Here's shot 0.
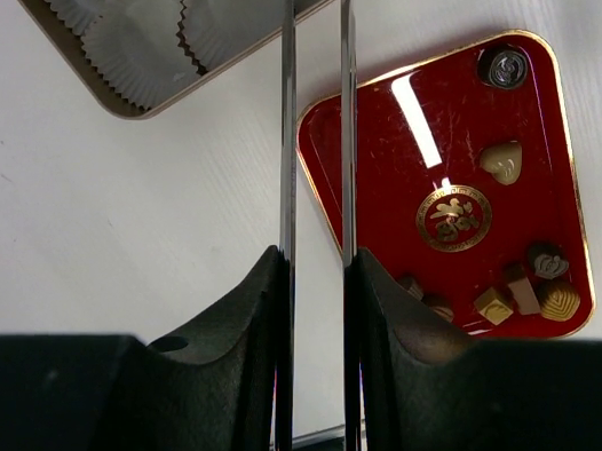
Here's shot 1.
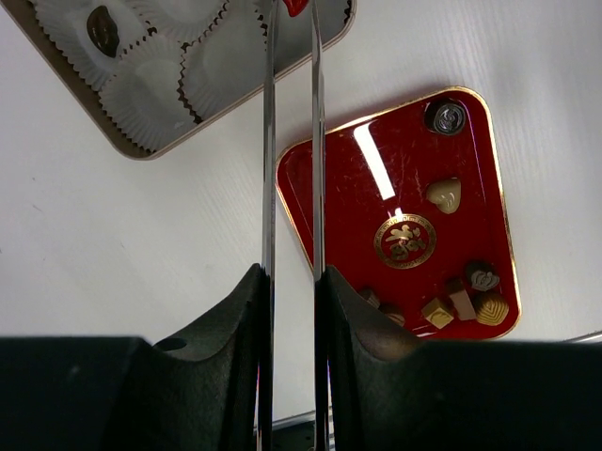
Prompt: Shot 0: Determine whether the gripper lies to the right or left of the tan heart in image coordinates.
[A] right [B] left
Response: [B] left

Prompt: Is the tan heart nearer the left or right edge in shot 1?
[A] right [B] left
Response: [A] right

